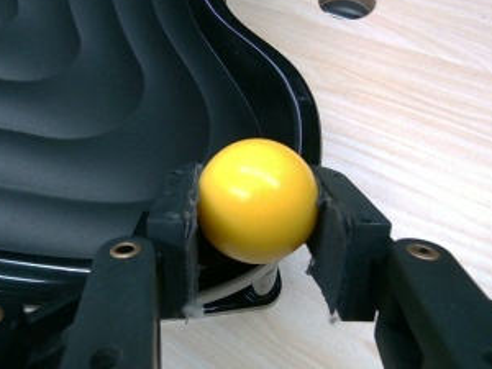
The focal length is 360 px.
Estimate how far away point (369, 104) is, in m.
0.264
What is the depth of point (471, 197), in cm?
22.4
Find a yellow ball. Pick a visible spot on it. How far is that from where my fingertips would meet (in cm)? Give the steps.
Where the fingertips would meet: pixel (249, 192), depth ≈ 11.2 cm
Yellow ball: pixel (258, 186), depth ≈ 8.7 cm
Ahead = object depth − fingertip depth = 8.7 − 11.2 = -2.5 cm
Right of the fingertips ≈ 0.0 cm
Down from the fingertips ≈ -0.3 cm
Distance = √(ahead² + right² + down²) = √((-2.5)² + 0.0² + (-0.3)²) = 2.5 cm
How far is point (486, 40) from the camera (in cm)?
28.2
